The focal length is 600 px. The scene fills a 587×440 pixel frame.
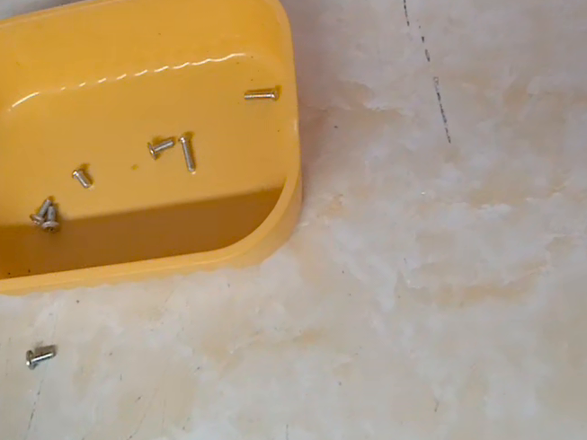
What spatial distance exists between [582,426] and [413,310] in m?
0.097

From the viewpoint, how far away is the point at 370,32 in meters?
0.398

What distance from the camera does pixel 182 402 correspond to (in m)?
0.355

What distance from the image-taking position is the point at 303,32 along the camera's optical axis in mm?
409

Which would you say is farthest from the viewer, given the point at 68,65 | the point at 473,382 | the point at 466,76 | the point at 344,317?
the point at 68,65

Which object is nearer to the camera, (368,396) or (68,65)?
(368,396)

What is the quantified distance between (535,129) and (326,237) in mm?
136

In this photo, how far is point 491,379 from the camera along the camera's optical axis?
327mm

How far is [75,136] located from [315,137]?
0.168 m

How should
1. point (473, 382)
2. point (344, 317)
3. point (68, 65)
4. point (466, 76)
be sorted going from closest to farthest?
point (473, 382) → point (344, 317) → point (466, 76) → point (68, 65)

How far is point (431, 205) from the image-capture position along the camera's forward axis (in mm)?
358

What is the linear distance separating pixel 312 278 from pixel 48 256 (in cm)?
17.6

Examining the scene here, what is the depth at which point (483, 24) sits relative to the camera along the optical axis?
1.262 feet

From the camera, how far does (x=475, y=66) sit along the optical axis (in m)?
0.377

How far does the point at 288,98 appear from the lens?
32.1cm

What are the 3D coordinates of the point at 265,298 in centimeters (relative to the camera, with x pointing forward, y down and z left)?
(36.3, 4.3, 1.7)

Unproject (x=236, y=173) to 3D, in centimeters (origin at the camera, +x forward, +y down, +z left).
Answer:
(38.5, -2.8, 3.6)

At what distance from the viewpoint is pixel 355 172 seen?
0.373 m

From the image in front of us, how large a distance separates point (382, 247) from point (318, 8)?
16.4cm

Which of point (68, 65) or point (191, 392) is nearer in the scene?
point (191, 392)

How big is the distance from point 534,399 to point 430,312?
65mm

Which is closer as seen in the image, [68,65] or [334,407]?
[334,407]

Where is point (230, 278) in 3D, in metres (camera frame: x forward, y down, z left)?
(0.370, 0.033, 0.038)
